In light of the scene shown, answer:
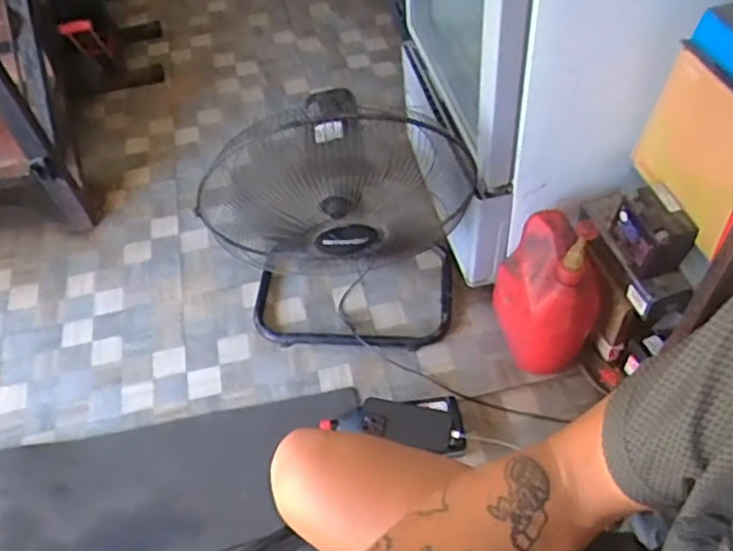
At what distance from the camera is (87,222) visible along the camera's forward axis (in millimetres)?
1672

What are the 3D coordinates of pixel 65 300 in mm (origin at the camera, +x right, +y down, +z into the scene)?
(-701, 58, 1530)

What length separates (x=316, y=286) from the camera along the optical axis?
150.5cm

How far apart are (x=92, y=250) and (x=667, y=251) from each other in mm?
1291

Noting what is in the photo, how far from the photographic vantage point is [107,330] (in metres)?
1.469

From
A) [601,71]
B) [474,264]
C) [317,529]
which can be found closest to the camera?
[317,529]

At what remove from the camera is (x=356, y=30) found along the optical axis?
2139 millimetres

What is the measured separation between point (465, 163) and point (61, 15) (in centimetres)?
127.8

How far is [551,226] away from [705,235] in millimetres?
237

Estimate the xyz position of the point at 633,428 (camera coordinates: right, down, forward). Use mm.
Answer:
(155, 89, 380)

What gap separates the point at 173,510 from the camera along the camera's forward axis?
119.4 cm

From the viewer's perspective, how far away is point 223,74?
2044 millimetres

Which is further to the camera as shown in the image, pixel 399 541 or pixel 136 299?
pixel 136 299

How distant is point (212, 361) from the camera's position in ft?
4.626

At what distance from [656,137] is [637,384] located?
82.0cm

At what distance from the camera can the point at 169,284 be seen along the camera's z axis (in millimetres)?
1547

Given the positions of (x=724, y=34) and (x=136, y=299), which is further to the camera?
(x=136, y=299)

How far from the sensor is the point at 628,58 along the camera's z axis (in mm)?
1030

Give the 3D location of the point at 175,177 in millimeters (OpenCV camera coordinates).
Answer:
(-510, -260, 1750)

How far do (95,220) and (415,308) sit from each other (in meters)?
0.869

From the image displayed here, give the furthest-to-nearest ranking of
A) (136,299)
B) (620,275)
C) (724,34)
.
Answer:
(136,299) → (620,275) → (724,34)

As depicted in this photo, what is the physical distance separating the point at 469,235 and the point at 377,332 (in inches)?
11.31

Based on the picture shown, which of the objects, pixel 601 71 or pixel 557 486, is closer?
pixel 557 486
